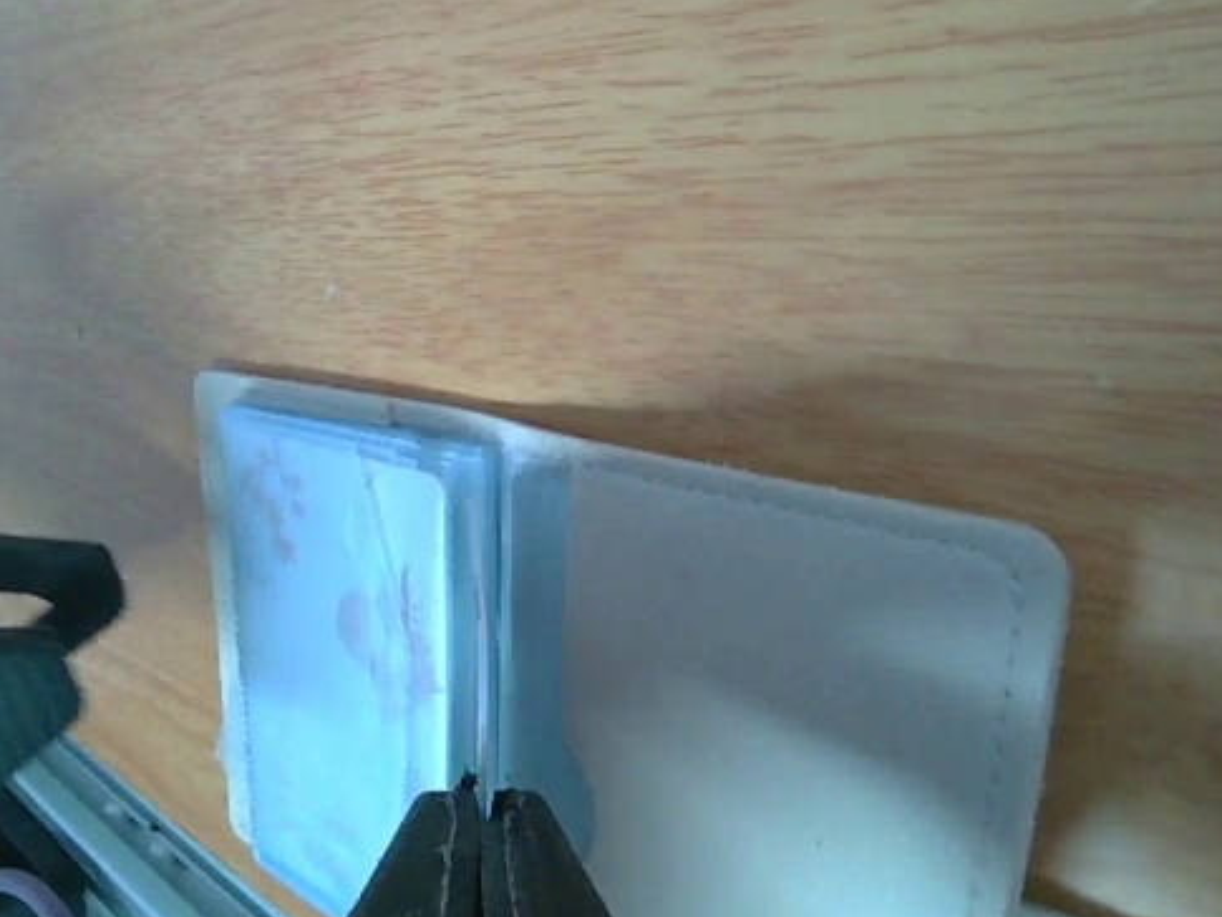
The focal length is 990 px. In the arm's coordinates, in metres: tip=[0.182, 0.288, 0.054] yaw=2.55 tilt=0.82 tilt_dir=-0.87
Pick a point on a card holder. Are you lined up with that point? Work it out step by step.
Card holder: at (769, 689)
Going straight down, the gripper lands at: (700, 718)
Offset right in the image ≈ 0.009 m
Offset up in the image ≈ 0.007 m
Image right, in the arm's axes = (cos(yaw), sin(yaw)) = (cos(2.55), sin(2.55)) = (-0.830, 0.558)
Image up, in the arm's axes = (-sin(yaw), cos(yaw)) = (-0.558, -0.830)
Move = offset right · image right + offset up · image up = 0.009 · (-0.830, 0.558) + 0.007 · (-0.558, -0.830) = (-0.011, -0.001) m
New position = tip + move = (0.182, 0.288) + (-0.011, -0.001) = (0.171, 0.287) m
Length of the move = √((-0.011)² + (-0.001)²) = 0.011 m
Lined up (within 0.02 m)? 0.011 < 0.02, so yes
